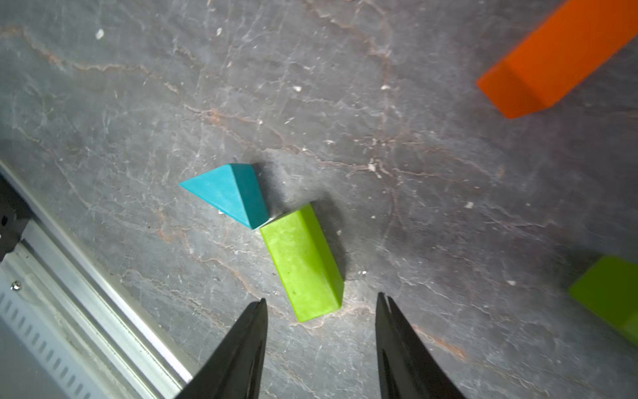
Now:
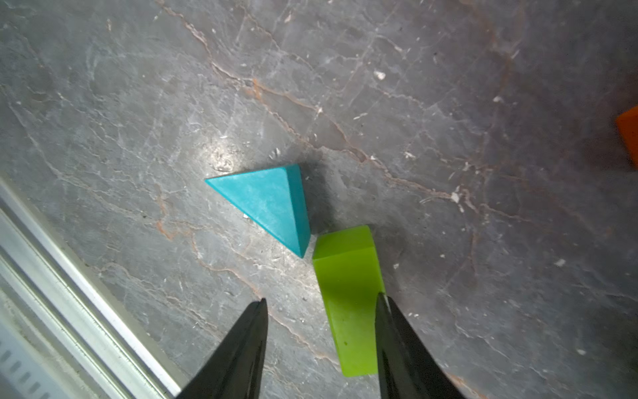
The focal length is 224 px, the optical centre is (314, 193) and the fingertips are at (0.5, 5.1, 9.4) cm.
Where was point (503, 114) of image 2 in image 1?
[392, 97]
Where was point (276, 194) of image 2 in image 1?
[226, 183]
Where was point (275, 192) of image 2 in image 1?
[225, 182]
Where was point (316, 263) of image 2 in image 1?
[260, 230]
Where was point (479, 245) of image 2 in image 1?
[400, 203]
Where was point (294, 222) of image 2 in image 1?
[241, 202]
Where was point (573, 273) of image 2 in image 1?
[483, 212]
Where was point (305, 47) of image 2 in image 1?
[243, 80]
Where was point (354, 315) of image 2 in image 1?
[296, 267]
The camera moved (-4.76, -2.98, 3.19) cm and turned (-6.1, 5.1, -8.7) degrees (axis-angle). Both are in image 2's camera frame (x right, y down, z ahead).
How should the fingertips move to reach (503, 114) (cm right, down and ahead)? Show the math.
In image 1: (392, 97)
Lens distortion: small
With the camera's turn undone = (392, 97) rotated by (6.1, -5.1, 8.7) degrees = (389, 83)
Disparity in x = 389 − 503 = -114 px
Pixels from centre = 389 − 314 = 75 px
Depth = (focal length × move right − pixels from centre × move ahead) / disparity = (224 × (-4.76) − 75 × 3.19) / (-114) = (-1066.24 − 239.25) / (-114) = -1305.49 / (-114) = 11.5 cm
Right of the camera ≈ 9.8 cm
Down from the camera ≈ -3.8 cm
Offset = (right, down, depth) − fingertips = (9.8, -3.8, 11.5) − (0.5, 5.1, 9.4) = (9.3, -8.9, 2.1) cm
Is that point where the fingertips would close? no
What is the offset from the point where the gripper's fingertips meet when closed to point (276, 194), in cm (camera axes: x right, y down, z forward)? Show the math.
In image 1: (226, 183)
Lens distortion: small
With the camera's turn undone = (226, 183) rotated by (6.1, -5.1, 8.7) degrees = (205, 143)
Disparity in x = 205 − 276 = -71 px
Pixels from centre = 205 − 314 = -109 px
Depth = (focal length × move right − pixels from centre × move ahead) / disparity = (224 × (-4.76) − (-109) × 3.19) / (-71) = (-1066.24 − (-347.71)) / (-71) = -718.53 / (-71) = 10.1 cm
Right of the camera = (x − centre x) × depth / focal length = (276 − 314) × 10.1 / 224 = -1.7 cm
Down from the camera = (y − centre y) × depth / focal length = (194 − 193) × 10.1 / 224 = 0.0 cm
Offset = (right, down, depth) − fingertips = (-1.7, 0.0, 10.1) − (0.5, 5.1, 9.4) = (-2.2, -5.1, 0.7) cm
Is that point where the fingertips would close? no
